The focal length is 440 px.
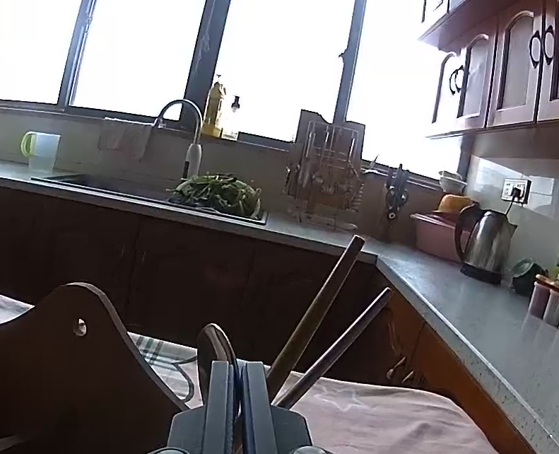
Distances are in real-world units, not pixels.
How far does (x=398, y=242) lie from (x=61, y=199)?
4.119 ft

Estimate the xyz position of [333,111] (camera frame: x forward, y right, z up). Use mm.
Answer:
(1969, 258, 536)

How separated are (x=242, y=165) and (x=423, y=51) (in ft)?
3.367

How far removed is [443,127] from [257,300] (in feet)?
3.323

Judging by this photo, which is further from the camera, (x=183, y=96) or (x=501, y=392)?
(x=183, y=96)

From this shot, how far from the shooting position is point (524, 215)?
4.563 feet

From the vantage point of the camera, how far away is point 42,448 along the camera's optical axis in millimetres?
123

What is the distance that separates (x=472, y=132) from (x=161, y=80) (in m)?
1.395

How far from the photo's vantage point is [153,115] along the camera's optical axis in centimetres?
194.0

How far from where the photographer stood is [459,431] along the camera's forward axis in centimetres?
42.7

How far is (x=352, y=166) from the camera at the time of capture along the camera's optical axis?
1634 millimetres

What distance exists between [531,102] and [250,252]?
905 millimetres

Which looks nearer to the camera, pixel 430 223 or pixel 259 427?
pixel 259 427

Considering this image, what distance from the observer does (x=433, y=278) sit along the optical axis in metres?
1.098

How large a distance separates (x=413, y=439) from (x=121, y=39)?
211.1 centimetres

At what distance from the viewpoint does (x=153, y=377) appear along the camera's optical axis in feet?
0.475

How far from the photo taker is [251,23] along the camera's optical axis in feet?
6.323

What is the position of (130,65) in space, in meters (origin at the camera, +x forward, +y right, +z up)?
(1.937, -0.705, 0.802)

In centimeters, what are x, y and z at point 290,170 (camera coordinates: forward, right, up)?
(160.7, 4.1, 20.8)

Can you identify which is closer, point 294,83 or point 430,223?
point 430,223

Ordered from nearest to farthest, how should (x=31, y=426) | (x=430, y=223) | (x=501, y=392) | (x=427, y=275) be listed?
(x=31, y=426)
(x=501, y=392)
(x=427, y=275)
(x=430, y=223)

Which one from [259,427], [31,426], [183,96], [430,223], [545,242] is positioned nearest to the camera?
[259,427]

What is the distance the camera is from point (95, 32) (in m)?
1.909
